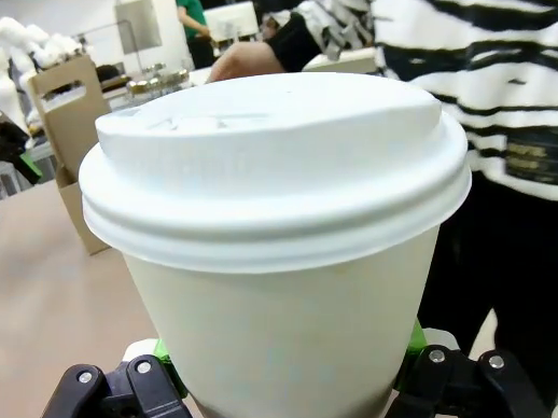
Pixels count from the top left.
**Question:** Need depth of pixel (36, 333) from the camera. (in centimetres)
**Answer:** 32.0 cm.

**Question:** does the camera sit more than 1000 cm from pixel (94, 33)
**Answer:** No.

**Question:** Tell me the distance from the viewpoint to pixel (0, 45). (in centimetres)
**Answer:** 152.8 cm.

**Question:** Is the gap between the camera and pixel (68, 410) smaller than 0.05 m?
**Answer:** No.

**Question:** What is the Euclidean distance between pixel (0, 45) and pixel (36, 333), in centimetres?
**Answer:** 195.1 cm.

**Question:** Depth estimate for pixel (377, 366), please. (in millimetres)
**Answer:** 86 mm.

